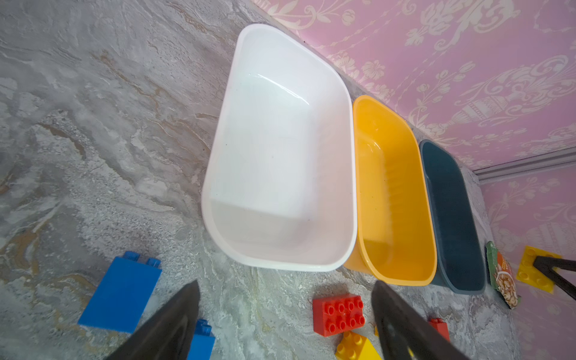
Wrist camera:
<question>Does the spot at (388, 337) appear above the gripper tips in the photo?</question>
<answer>No</answer>
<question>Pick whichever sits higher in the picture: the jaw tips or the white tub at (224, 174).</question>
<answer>The white tub at (224, 174)</answer>
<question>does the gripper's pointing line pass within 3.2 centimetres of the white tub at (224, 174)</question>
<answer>No</answer>
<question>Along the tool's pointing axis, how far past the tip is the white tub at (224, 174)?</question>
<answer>14 centimetres</answer>
